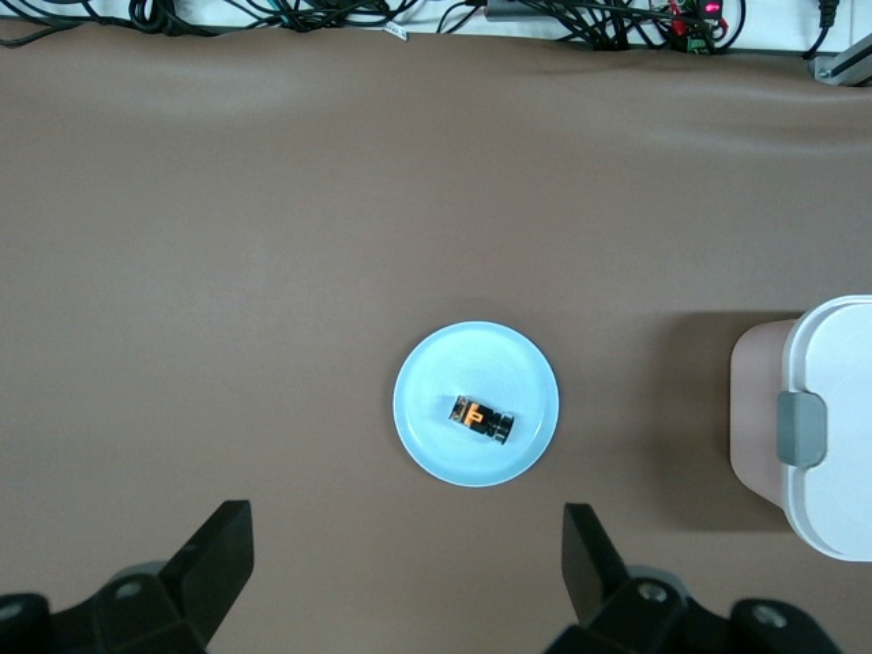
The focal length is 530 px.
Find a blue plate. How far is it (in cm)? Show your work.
Position in the image: (483, 361)
Edges: (394, 403), (557, 403)
Size in the image = 557 − 394 = 163 px
Real size ≈ 18.5 cm
Depth = focal length × real size / size in the image = 530 × 18.5 / 163 = 60.2 cm
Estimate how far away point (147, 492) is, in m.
0.60
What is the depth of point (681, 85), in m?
0.62
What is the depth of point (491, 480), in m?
0.59
